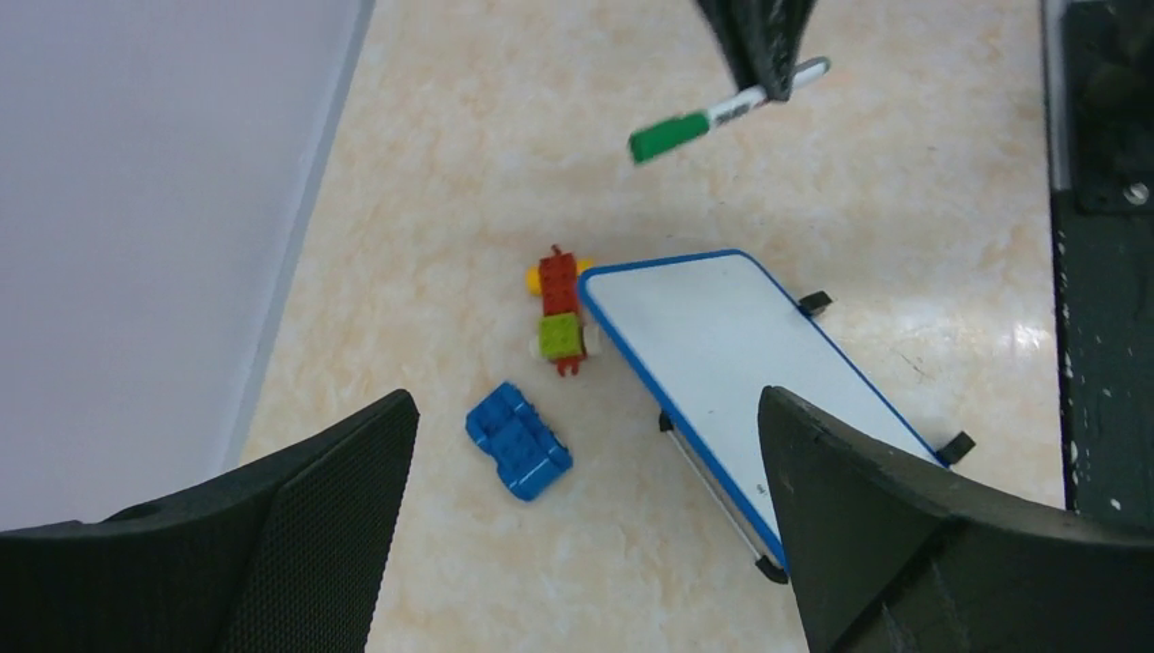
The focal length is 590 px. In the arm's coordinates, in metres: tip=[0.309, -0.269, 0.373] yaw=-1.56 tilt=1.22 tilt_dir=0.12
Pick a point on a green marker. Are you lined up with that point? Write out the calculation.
Green marker: at (663, 136)
Where the gripper would land if it went straight down: (712, 489)
Gap right in the image ~ 0.014 m, ignoring height (the point only appears left of the landing spot because of the viewpoint)
Gap up in the image ~ 0.120 m
Image right, in the arm's axes = (cos(yaw), sin(yaw)) = (cos(-1.56), sin(-1.56)) = (0.011, -1.000)
Image up, in the arm's axes = (-sin(yaw), cos(yaw)) = (1.000, 0.011)
Move = gap right * image right + gap up * image up = 0.014 * (0.011, -1.000) + 0.120 * (1.000, 0.011) = (0.120, -0.013) m
Goal = tip + move = (0.309, -0.269) + (0.120, -0.013) = (0.429, -0.282) m
Distance to move = sqrt(0.120**2 + (-0.013)**2) = 0.121 m
Lined up (within 0.02 m)? 0.121 >= 0.02, so no
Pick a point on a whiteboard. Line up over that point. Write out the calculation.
Whiteboard: at (711, 332)
Where the gripper would land if it went straight down: (712, 489)
Gap right in the image ~ 0.016 m
Gap up in the image ~ 0.091 m
Image right, in the arm's axes = (cos(yaw), sin(yaw)) = (cos(-1.56), sin(-1.56)) = (0.011, -1.000)
Image up, in the arm's axes = (-sin(yaw), cos(yaw)) = (1.000, 0.011)
Move = gap right * image right + gap up * image up = 0.016 * (0.011, -1.000) + 0.091 * (1.000, 0.011) = (0.091, -0.015) m
Goal = tip + move = (0.309, -0.269) + (0.091, -0.015) = (0.400, -0.284) m
Distance to move = sqrt(0.091**2 + (-0.015)**2) = 0.092 m
Lined up before moving (within 0.02 m)? 0.092 >= 0.02, so no
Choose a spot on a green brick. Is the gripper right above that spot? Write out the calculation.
Green brick: at (558, 332)
Where the gripper would land if it went straight down: (712, 489)
Gap right in the image ~ -0.113 m
Gap up in the image ~ 0.126 m
Image right, in the arm's axes = (cos(yaw), sin(yaw)) = (cos(-1.56), sin(-1.56)) = (0.011, -1.000)
Image up, in the arm's axes = (-sin(yaw), cos(yaw)) = (1.000, 0.011)
Move = gap right * image right + gap up * image up = -0.113 * (0.011, -1.000) + 0.126 * (1.000, 0.011) = (0.125, 0.114) m
Goal = tip + move = (0.309, -0.269) + (0.125, 0.114) = (0.434, -0.155) m
Distance to move = sqrt(0.125**2 + 0.114**2) = 0.169 m
Lined up (within 0.02 m)? 0.169 >= 0.02, so no
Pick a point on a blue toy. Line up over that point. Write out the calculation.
Blue toy: at (510, 434)
Where the gripper would land if it went straight down: (712, 489)
Gap right in the image ~ -0.158 m
Gap up in the image ~ 0.046 m
Image right, in the arm's axes = (cos(yaw), sin(yaw)) = (cos(-1.56), sin(-1.56)) = (0.011, -1.000)
Image up, in the arm's axes = (-sin(yaw), cos(yaw)) = (1.000, 0.011)
Move = gap right * image right + gap up * image up = -0.158 * (0.011, -1.000) + 0.046 * (1.000, 0.011) = (0.044, 0.159) m
Goal = tip + move = (0.309, -0.269) + (0.044, 0.159) = (0.353, -0.110) m
Distance to move = sqrt(0.044**2 + 0.159**2) = 0.165 m
Lined up before moving (within 0.02 m)? 0.165 >= 0.02, so no
